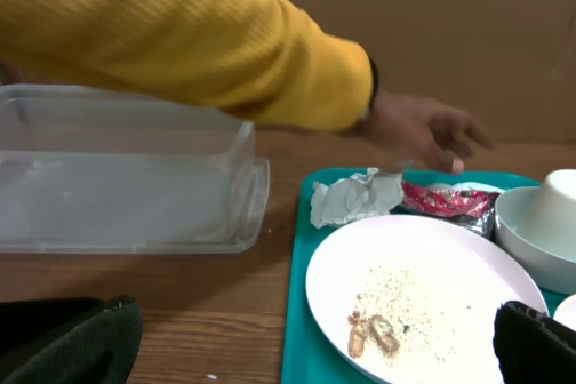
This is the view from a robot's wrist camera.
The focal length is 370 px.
In comparison to the red wrapper at (460, 206), how is the teal tray at (317, 369) placed relative to the camera: closer or farther?
Answer:
closer
Horizontally, relative to the teal tray at (317, 369), is the red wrapper at (460, 206) left or right in the picture?
Answer:
right
Picture-wise, does getting the teal tray at (317, 369) to the red wrapper at (460, 206) require moving it down or up?
Answer:
up
